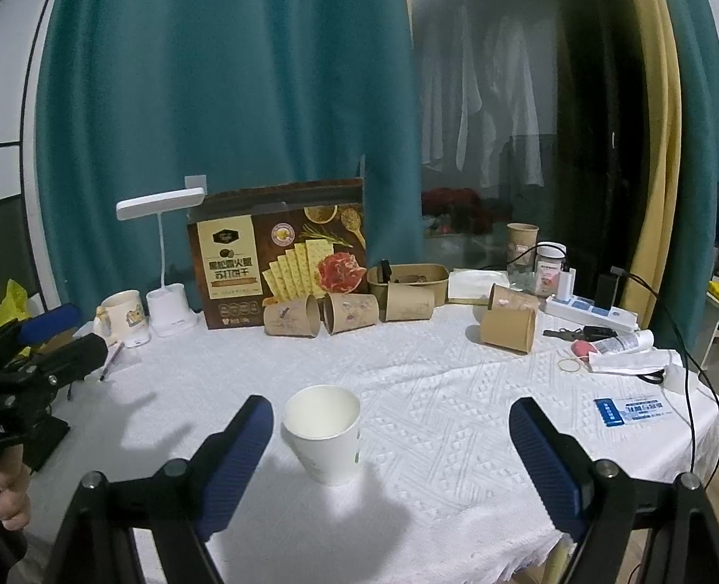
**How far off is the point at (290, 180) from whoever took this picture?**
26.5 inches

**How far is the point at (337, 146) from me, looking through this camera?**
25.7 inches

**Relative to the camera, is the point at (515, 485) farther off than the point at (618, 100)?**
Nope

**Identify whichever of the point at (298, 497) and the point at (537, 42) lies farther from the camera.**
The point at (537, 42)

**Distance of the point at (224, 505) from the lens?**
2.7 inches

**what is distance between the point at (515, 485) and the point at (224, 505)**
11.8 inches

